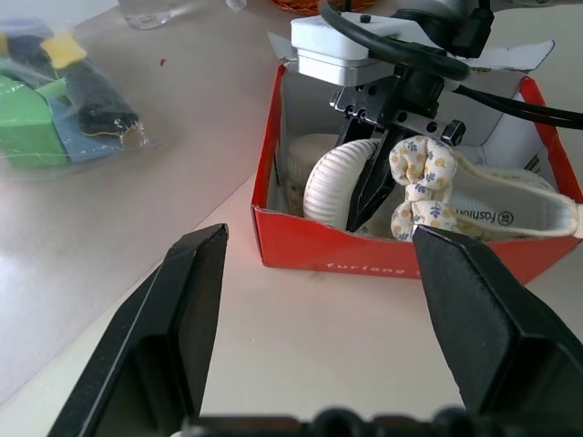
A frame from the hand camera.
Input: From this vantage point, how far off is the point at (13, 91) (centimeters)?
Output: 29.4
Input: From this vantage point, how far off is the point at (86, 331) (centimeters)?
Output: 24.4
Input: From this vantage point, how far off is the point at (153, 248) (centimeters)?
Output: 28.1
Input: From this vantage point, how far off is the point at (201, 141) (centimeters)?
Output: 34.3
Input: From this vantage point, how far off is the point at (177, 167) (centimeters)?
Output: 32.7
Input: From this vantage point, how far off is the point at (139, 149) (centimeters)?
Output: 34.1
